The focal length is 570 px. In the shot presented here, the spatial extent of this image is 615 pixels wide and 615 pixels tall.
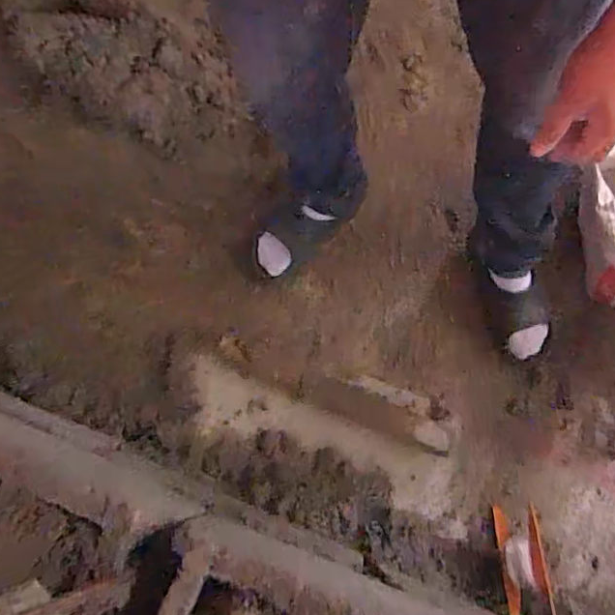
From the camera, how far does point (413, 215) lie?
45.28 inches

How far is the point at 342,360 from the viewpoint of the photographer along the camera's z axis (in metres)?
1.058

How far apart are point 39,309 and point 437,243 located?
2.497 ft

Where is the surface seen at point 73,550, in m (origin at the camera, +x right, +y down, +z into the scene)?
(-0.211, 0.222, 0.552)

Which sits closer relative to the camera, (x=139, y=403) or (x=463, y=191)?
(x=139, y=403)

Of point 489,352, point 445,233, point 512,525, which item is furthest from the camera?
point 445,233

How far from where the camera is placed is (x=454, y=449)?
0.982 metres

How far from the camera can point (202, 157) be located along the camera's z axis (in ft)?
3.960

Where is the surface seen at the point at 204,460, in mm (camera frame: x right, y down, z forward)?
(-168, 254, 980)

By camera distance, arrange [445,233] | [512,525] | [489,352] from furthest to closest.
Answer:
[445,233], [489,352], [512,525]

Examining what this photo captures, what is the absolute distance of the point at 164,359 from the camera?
3.514 ft

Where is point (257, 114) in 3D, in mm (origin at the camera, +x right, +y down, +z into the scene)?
(-101, -404, 1204)

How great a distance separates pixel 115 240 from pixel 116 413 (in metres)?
0.344

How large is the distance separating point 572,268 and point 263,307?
23.00 inches

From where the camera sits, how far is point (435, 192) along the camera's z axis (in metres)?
1.156

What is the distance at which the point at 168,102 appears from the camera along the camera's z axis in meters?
1.199

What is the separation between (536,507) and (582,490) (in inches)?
3.68

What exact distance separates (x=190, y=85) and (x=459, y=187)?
0.596 meters

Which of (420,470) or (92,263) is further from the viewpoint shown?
(92,263)

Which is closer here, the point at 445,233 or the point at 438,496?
the point at 438,496

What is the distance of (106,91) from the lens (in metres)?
1.191

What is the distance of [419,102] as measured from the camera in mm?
1207

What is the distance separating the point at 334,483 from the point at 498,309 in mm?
428
